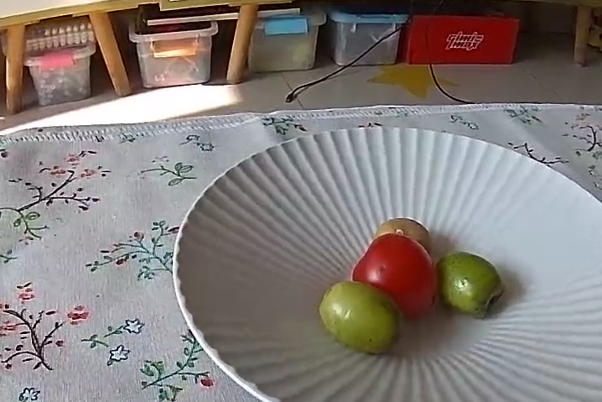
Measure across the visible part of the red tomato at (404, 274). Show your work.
Real size ~ 3.7 cm
Endpoints: (367, 248), (434, 295)
Size in pixels = sqrt((434 - 367)**2 + (295 - 248)**2) = 82 px
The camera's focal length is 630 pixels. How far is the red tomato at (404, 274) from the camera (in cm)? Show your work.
Depth = focal length * real size / size in pixels = 630 * 3.7 / 82 = 28.4 cm
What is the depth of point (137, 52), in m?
1.131
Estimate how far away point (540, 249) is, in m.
0.302
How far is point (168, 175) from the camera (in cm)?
36.4
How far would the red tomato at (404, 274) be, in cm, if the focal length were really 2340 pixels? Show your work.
Depth = focal length * real size / size in pixels = 2340 * 3.7 / 82 = 105.6 cm
